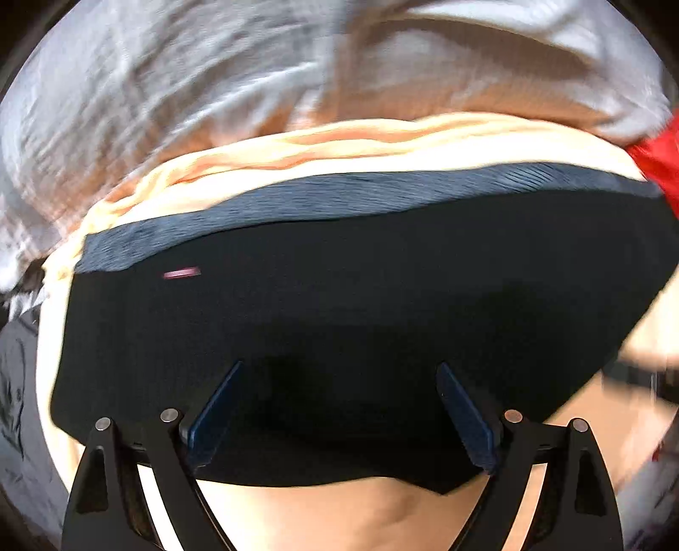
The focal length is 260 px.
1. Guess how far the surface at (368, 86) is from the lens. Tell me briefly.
It's 16.1 cm away.
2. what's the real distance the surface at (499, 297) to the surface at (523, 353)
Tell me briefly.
They're about 3.3 cm apart.
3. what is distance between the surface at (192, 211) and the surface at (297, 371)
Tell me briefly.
Just about 12.8 cm.
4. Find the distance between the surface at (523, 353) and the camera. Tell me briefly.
Its depth is about 11.2 cm.
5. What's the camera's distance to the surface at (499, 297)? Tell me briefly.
Approximately 12.4 cm.
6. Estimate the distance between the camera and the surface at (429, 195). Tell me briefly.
It's 14.9 cm away.
